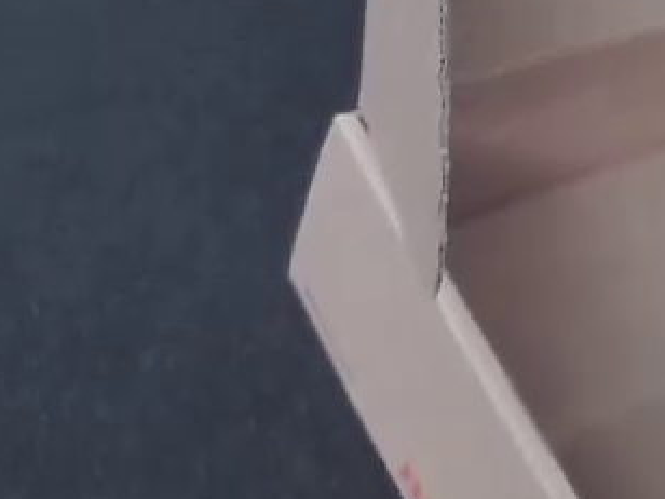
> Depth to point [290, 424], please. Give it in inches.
14.0 inches
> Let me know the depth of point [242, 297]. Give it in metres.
0.374 metres
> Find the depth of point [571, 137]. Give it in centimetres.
38.4 centimetres
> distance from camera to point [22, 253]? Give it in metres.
0.366 metres
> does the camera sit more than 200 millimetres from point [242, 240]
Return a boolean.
true
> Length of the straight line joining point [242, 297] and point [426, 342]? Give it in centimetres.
9.3 centimetres
